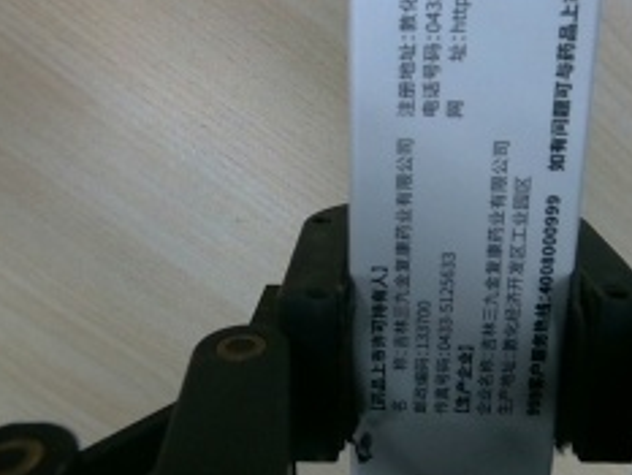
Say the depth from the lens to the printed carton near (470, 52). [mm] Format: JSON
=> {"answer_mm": 66}
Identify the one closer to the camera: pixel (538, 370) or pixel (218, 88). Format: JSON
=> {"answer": "pixel (538, 370)"}
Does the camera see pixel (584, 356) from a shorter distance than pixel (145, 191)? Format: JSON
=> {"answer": true}
